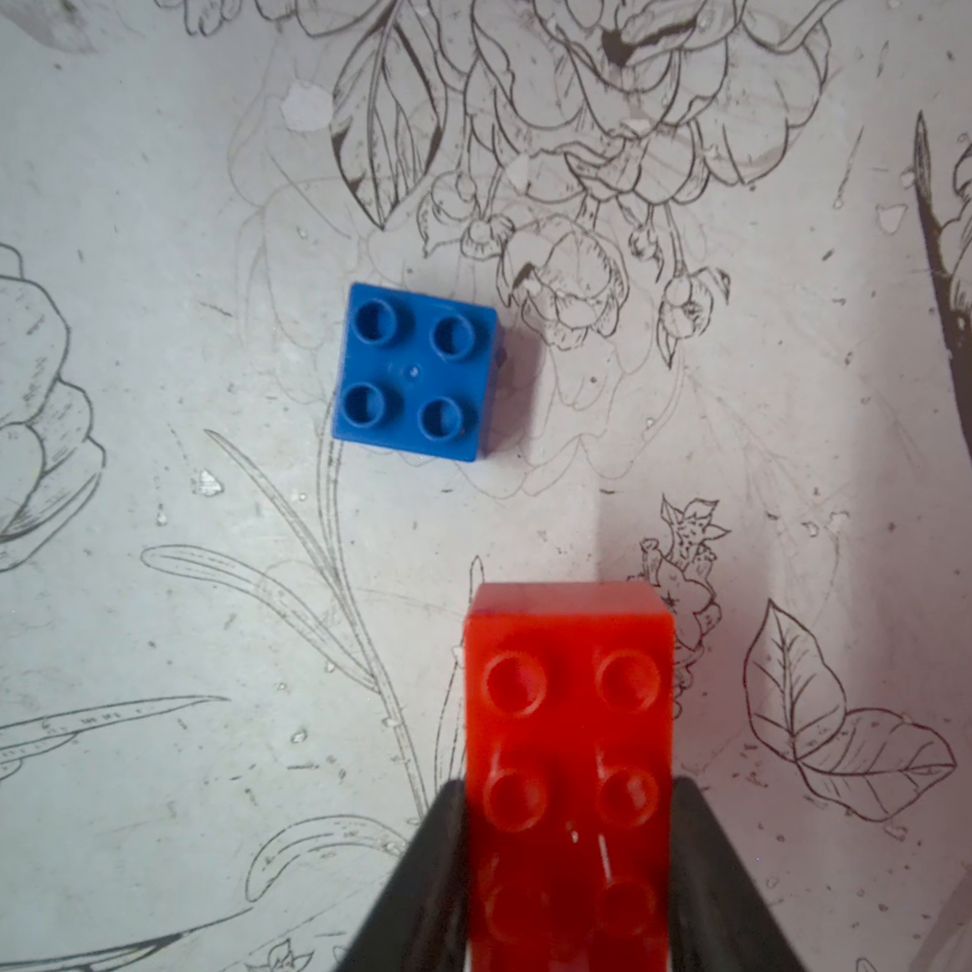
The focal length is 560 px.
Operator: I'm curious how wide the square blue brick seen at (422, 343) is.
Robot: ~3.1 centimetres
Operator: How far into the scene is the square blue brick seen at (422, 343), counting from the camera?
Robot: ~12.0 centimetres
